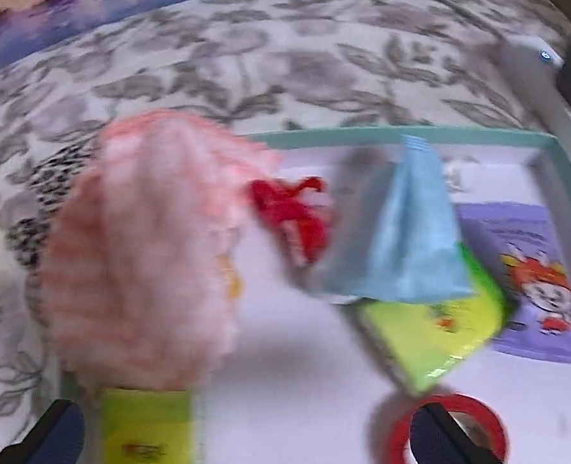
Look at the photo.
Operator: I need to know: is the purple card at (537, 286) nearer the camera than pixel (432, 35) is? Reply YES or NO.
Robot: YES
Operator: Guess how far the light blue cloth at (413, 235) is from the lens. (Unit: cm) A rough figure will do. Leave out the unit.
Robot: 15
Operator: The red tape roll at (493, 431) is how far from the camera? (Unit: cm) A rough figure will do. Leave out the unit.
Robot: 14
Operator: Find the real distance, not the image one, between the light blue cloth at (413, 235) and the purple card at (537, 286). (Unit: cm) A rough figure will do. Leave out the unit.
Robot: 7
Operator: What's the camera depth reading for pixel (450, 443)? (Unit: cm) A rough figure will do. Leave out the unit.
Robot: 8
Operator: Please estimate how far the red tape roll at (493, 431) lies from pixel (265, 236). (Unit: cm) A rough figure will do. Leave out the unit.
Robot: 16
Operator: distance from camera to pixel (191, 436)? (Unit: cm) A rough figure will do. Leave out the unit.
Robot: 15
